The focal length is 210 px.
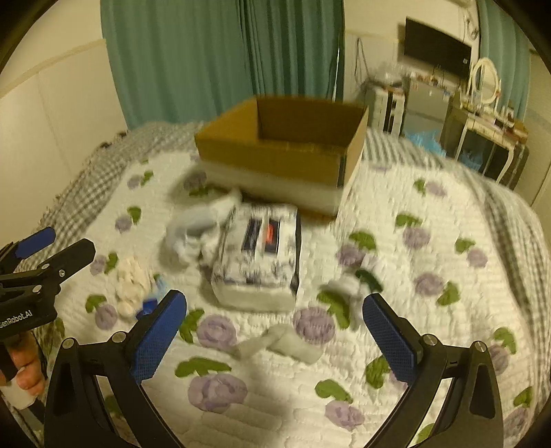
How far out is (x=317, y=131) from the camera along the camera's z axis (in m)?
0.36

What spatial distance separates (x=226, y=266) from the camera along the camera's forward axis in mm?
202

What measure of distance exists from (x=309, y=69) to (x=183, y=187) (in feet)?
6.51

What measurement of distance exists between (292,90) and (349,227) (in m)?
2.07

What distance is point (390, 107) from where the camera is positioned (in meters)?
1.28

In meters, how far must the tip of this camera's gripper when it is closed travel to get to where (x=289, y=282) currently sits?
0.07

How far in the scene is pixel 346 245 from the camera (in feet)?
0.91

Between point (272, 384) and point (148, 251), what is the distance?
0.27 m

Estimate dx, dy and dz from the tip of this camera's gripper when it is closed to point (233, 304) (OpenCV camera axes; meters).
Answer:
(-0.045, 0.041, 0.083)

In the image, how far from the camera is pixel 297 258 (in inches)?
8.67

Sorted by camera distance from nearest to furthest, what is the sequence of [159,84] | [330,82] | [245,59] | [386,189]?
1. [386,189]
2. [159,84]
3. [245,59]
4. [330,82]

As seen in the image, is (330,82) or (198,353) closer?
(198,353)

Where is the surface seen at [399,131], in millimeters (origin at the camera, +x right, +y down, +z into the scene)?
(1032, -830, 1396)

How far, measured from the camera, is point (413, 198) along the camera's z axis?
301 mm

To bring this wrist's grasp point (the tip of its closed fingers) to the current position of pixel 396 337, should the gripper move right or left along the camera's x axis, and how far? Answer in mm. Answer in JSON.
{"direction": "right", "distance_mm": 48}

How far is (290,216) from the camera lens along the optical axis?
251 millimetres

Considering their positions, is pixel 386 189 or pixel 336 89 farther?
pixel 336 89

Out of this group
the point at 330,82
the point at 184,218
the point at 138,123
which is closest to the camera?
the point at 184,218

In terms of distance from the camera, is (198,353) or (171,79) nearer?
(198,353)

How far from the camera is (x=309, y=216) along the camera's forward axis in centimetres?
28.7

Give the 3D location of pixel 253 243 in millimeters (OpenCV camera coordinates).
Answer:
(-21, 12, 213)

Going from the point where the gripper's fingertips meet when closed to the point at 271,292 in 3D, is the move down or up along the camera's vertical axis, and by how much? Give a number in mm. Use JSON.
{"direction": "down", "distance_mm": 20}

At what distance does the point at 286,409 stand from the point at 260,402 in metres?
0.02

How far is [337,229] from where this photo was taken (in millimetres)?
290

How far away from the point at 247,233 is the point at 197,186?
203 mm

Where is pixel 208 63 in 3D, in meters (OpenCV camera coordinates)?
(-0.465, -1.171, 1.081)

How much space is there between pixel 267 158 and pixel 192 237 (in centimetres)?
12.7
